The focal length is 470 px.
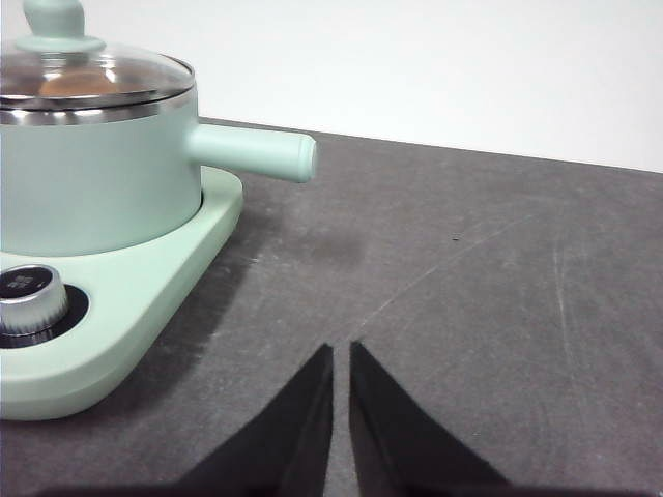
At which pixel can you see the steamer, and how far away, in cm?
(93,176), 26.2 cm

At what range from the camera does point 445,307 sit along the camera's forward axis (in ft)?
1.186

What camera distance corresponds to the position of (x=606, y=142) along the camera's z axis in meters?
0.672

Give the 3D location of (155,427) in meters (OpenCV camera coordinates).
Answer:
(-0.097, 0.095, 0.249)

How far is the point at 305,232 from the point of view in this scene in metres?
0.445

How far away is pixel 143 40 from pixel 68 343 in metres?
0.622

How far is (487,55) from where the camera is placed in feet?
2.108

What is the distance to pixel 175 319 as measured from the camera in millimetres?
323

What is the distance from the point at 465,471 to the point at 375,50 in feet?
2.200

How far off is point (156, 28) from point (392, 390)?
2.452 ft

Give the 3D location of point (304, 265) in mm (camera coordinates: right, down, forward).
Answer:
(-30, 16, 394)

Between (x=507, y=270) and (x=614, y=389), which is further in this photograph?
(x=507, y=270)

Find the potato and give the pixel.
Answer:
[64,82]

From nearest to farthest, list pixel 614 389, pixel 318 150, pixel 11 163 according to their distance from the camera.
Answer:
pixel 11 163 < pixel 614 389 < pixel 318 150

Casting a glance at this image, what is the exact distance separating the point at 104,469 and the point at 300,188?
0.357 m

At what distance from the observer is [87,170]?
0.848 ft

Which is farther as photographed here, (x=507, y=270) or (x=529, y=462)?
(x=507, y=270)

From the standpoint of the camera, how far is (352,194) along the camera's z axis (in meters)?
0.532

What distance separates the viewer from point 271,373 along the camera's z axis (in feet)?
0.946
